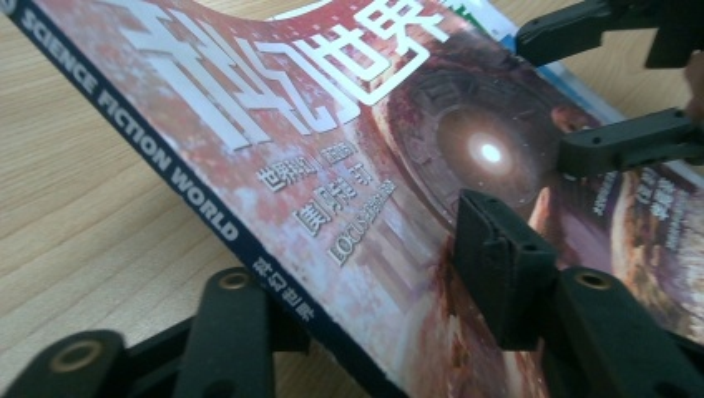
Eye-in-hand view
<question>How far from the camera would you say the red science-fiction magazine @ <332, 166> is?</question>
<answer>About 3.6 inches.</answer>
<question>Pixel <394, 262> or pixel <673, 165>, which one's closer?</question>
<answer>Pixel <394, 262>.</answer>
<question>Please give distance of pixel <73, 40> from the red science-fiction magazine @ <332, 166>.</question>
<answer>About 2.2 inches.</answer>
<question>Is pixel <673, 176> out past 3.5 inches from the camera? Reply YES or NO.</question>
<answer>YES.</answer>
